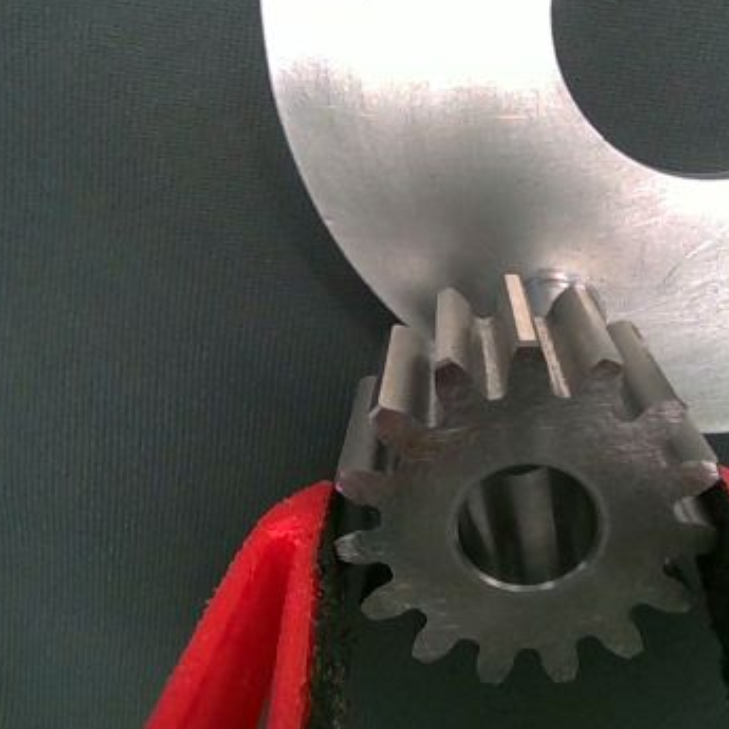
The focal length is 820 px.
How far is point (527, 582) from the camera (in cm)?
8.9
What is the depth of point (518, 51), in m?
0.12
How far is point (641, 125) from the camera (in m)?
0.13
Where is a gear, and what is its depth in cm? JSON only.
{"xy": [527, 457], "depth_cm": 8.3}
